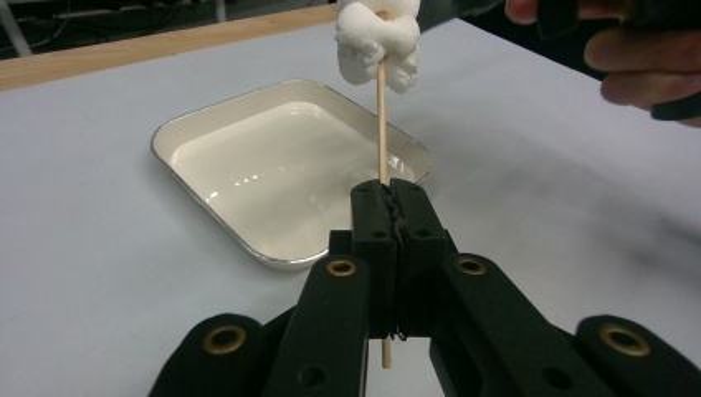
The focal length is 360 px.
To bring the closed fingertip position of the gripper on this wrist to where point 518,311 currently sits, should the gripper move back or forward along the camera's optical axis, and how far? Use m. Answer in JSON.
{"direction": "back", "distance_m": 0.054}

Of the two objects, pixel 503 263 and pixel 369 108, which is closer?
pixel 503 263

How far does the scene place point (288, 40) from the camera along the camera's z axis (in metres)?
0.405

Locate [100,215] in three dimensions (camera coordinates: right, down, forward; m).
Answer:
(-0.146, 0.010, 0.208)

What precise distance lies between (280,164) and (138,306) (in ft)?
0.411

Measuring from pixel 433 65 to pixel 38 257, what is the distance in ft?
1.273

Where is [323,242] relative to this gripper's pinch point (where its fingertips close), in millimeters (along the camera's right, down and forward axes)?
(-26, 18, 100)

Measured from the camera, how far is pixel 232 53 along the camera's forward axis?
365 mm

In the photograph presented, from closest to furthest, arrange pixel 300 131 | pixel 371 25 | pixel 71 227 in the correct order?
pixel 371 25 < pixel 71 227 < pixel 300 131

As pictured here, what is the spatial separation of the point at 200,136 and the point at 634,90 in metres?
0.265

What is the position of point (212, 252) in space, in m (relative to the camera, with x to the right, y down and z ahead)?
(-0.078, 0.030, 0.201)

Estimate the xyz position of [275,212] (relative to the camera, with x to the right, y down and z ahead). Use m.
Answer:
(-0.047, 0.009, 0.225)

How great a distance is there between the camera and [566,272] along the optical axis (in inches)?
8.89

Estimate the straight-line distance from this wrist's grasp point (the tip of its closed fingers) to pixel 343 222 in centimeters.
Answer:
11.5

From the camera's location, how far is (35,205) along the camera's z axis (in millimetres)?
207

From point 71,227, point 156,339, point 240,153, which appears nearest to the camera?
point 156,339

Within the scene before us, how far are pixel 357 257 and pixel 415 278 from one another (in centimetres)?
1.3

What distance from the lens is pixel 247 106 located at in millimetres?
284

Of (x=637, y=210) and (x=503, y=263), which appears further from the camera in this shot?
(x=637, y=210)

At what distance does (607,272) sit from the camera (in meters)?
0.231

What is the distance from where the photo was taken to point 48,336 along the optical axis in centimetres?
15.9

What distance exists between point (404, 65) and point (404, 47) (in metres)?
0.011

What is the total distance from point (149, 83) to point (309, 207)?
0.648ft

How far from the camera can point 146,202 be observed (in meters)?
0.219

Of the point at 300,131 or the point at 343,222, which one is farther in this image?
the point at 300,131

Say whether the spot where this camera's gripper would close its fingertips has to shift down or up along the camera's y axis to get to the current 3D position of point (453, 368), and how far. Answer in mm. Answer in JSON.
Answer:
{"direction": "down", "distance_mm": 25}

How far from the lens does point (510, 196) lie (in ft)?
0.886
